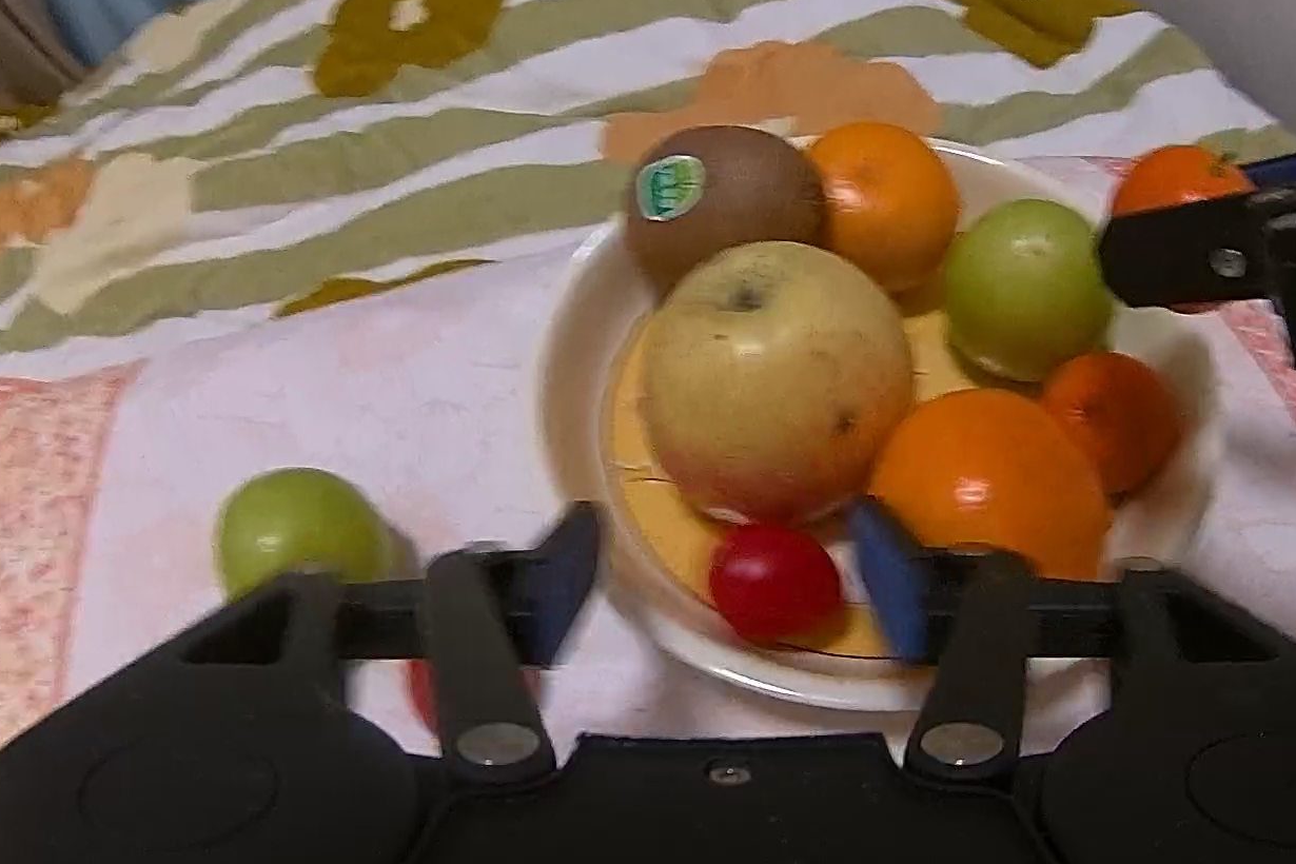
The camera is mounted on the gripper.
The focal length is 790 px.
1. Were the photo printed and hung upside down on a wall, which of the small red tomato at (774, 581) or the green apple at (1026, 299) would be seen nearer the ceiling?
The small red tomato.
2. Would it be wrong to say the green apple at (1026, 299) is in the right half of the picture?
No.
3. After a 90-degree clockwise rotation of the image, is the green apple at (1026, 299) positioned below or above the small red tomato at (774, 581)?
Below.
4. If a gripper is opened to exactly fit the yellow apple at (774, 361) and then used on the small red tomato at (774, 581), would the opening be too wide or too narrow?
Too wide.
